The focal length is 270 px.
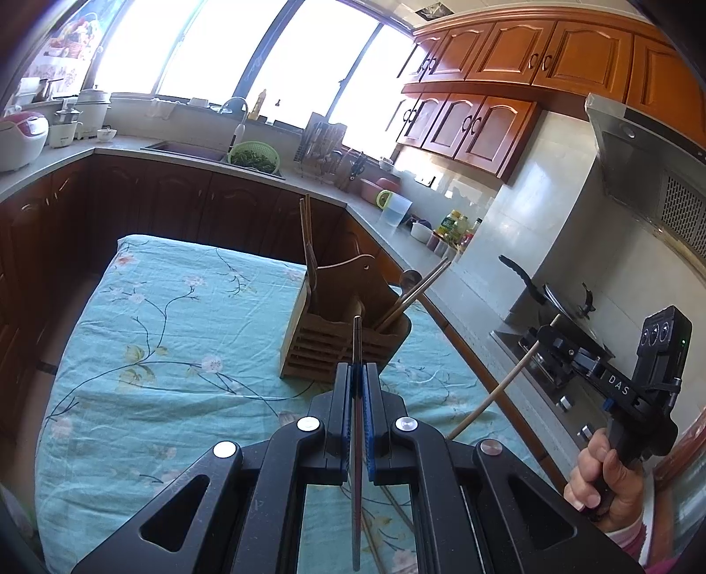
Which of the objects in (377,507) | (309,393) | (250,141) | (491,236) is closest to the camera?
(377,507)

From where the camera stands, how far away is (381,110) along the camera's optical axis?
1.69 metres

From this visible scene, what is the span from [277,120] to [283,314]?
1630mm

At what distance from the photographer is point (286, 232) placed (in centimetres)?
135.1

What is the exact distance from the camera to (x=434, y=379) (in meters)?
0.51

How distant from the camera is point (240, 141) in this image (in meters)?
1.29

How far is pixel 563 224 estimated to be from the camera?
27.79 inches

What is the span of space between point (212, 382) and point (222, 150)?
62.90 inches

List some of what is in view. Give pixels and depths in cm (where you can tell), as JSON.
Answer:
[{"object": "wok", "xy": [556, 299], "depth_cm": 60.4}, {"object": "blue floral cloth", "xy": [167, 335], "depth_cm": 31.1}, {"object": "dark chopstick", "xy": [357, 423]}, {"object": "green colander", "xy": [255, 156], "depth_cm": 128.1}, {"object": "wooden utensil holder", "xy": [339, 339], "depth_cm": 33.8}]

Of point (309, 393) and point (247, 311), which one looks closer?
point (309, 393)

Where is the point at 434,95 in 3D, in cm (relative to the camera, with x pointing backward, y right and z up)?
(-124.7, 47.0, 125.6)

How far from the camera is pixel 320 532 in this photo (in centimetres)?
20.0

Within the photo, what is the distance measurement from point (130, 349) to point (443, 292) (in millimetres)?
795

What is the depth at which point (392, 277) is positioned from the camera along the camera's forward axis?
965 mm

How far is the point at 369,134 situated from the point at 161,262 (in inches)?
74.67

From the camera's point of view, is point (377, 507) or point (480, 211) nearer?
point (377, 507)

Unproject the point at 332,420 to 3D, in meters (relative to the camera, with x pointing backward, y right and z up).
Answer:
(-0.083, -0.008, -0.039)

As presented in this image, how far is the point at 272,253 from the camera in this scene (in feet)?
4.56
